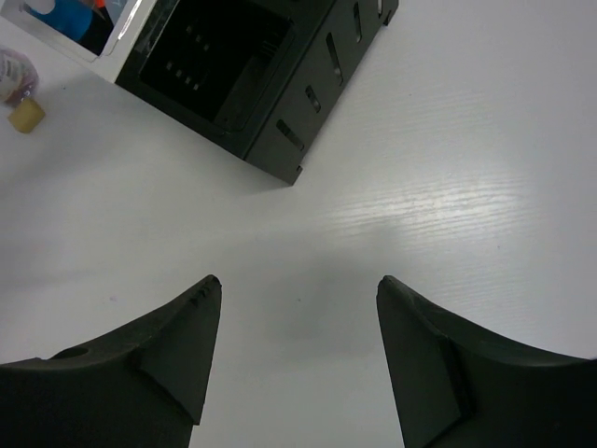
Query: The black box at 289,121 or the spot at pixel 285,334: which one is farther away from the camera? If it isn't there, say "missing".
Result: the spot at pixel 285,334
